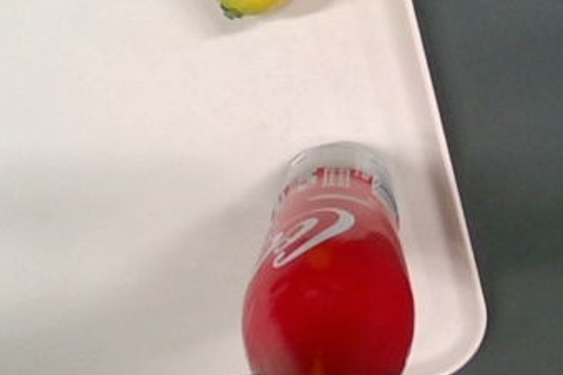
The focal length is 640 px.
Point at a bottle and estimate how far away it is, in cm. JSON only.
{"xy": [326, 309], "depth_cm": 15.8}
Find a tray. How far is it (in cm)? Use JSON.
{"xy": [65, 126], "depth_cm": 28.7}
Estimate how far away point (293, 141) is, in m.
0.292
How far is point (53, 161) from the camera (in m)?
0.292
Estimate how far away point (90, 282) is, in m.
0.310
